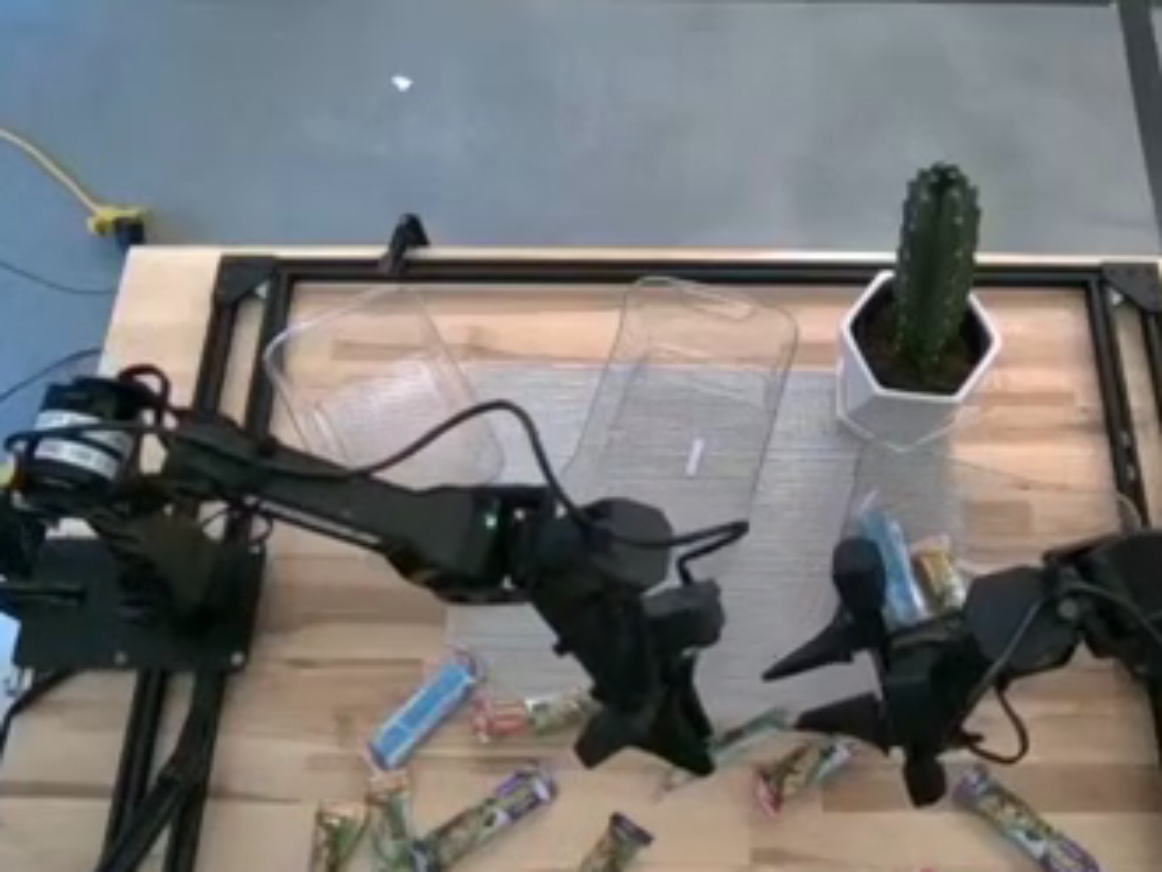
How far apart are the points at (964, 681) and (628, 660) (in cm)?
23.2
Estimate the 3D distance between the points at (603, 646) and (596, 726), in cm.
6.8
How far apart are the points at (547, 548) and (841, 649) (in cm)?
21.6
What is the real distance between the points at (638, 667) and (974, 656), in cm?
23.1
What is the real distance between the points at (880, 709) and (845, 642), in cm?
7.6
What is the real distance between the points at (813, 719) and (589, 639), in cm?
17.4
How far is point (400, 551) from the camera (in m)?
0.740
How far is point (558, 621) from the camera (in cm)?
78.9
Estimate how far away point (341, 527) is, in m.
0.715
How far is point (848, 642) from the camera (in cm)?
76.9
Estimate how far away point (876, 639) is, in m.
0.769
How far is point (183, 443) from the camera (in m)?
0.668
